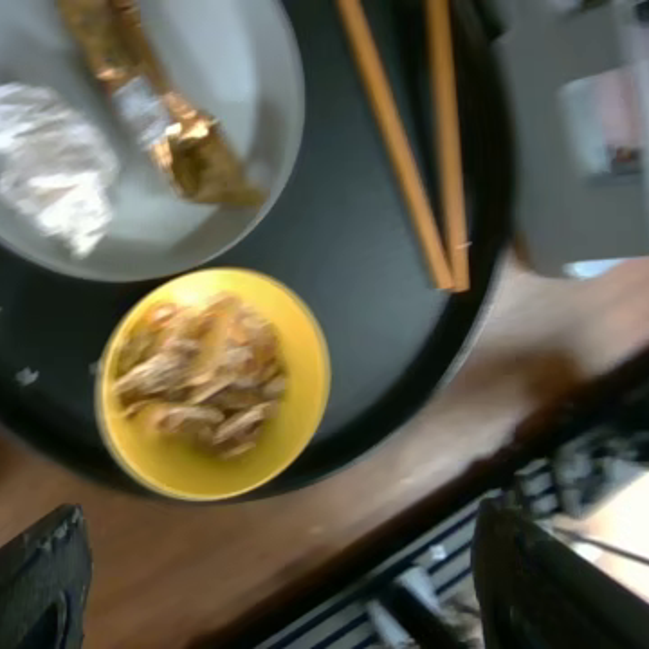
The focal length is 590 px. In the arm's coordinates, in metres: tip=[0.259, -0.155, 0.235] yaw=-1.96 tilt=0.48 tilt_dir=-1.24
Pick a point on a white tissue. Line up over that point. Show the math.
White tissue: pixel (33, 146)
Where the gripper would land: (125, 333)
Error right in the picture ~ -0.039 m
Error up in the picture ~ 0.089 m
Picture right, in the arm's axes = (cos(yaw), sin(yaw)) = (cos(-1.96), sin(-1.96)) = (-0.379, -0.925)
Picture up, in the arm's axes = (-sin(yaw), cos(yaw)) = (0.925, -0.379)
Move = error right * picture right + error up * picture up = -0.039 * (-0.379, -0.925) + 0.089 * (0.925, -0.379) = (0.097, 0.002) m
Goal = tip + move = (0.259, -0.155) + (0.097, 0.002) = (0.356, -0.153) m
Length of the move = sqrt(0.097**2 + 0.002**2) = 0.097 m
Already lined up (within 0.02 m)? 0.097 >= 0.02, so no
